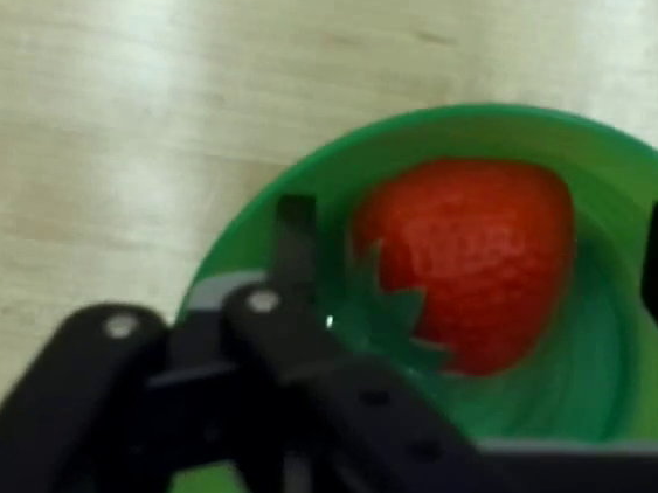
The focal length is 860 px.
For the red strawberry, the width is four centimetres.
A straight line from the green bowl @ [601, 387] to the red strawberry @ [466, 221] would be six centimetres long.
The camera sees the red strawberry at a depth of seventeen centimetres.
